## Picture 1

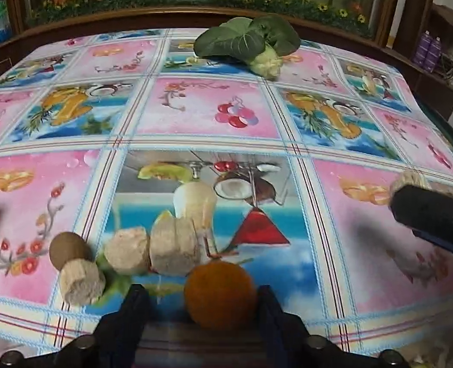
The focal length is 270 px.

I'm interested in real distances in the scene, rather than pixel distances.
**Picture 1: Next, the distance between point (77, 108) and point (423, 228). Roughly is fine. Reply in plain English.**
I get 12 inches.

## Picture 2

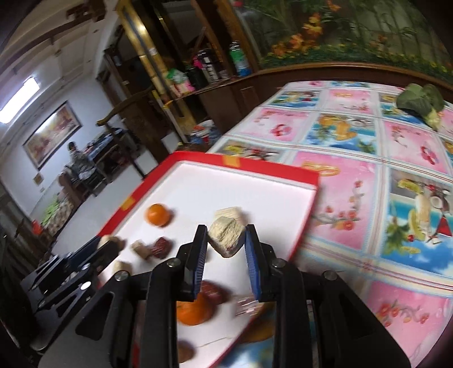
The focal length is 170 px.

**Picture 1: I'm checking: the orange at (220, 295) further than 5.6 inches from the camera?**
no

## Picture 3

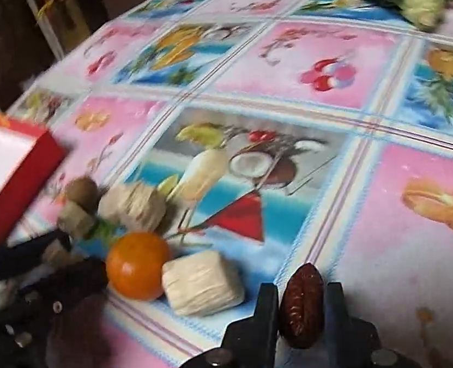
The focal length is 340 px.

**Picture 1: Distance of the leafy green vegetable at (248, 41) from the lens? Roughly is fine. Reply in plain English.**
The camera is 12 inches from the leafy green vegetable at (248, 41).

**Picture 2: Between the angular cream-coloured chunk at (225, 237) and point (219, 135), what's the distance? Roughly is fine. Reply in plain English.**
Roughly 62 inches in a straight line.

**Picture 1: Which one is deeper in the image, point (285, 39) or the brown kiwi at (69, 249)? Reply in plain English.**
Point (285, 39), by depth.

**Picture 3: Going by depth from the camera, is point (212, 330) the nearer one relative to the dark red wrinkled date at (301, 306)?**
no

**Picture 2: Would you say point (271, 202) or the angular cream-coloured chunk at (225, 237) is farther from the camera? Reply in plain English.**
Farther: point (271, 202)

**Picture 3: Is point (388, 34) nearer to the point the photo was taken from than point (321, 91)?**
no

